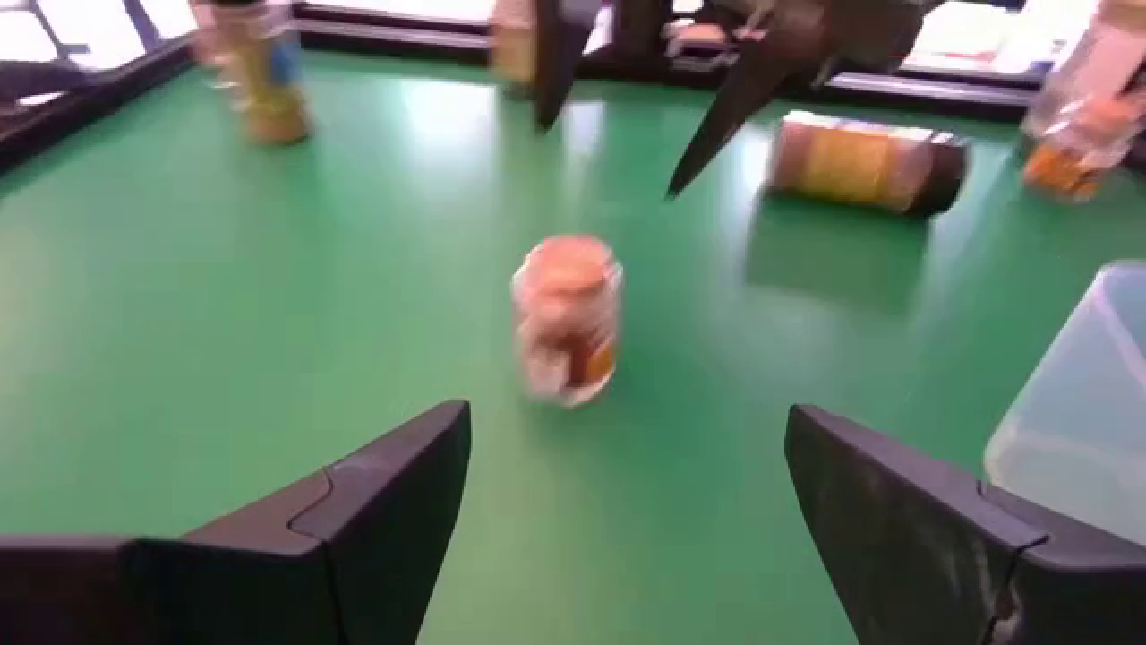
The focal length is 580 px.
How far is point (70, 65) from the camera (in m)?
0.39
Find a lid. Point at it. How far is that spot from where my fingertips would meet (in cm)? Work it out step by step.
Where the fingertips would meet: pixel (632, 430), depth ≈ 11.0 cm
Lid: pixel (940, 187), depth ≈ 32.5 cm
Forward = object depth - fingertip depth = 32.5 - 11.0 = 21.5 cm
Right of the fingertips ≈ 19.5 cm
Down from the fingertips ≈ -9.9 cm
Distance = sqrt(forward^2 + right^2 + down^2) = sqrt(21.5^2 + 19.5^2 + (-9.9)^2) = 30.7 cm
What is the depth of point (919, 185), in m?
0.33
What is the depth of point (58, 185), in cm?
34.3
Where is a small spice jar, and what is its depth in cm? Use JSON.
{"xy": [566, 278], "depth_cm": 20.0}
